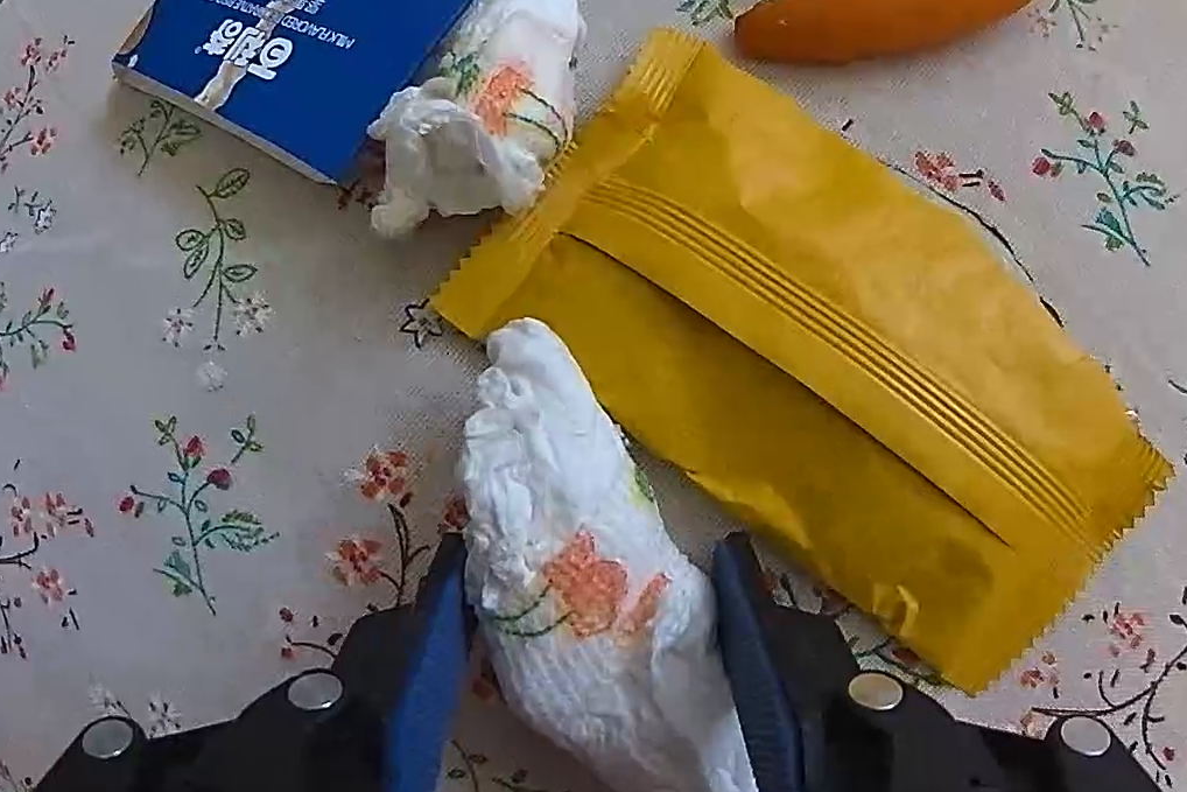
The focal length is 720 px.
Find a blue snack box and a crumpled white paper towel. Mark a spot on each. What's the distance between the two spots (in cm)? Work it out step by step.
Blue snack box: at (308, 41), depth ≈ 13.3 cm
Crumpled white paper towel: at (588, 577), depth ≈ 10.6 cm
Offset in the image plane ≈ 11.9 cm
Depth offset = 13.3 - 10.6 = 2.7 cm
Distance = sqrt(offset in the image plane^2 + depth offset^2) = sqrt(11.9^2 + 2.7^2) = 12.2 cm
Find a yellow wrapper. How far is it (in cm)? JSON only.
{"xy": [798, 356], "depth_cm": 11.3}
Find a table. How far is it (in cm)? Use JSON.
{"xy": [145, 426], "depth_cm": 14.1}
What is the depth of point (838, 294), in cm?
11.4
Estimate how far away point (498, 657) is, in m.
0.106
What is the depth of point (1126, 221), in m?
0.126
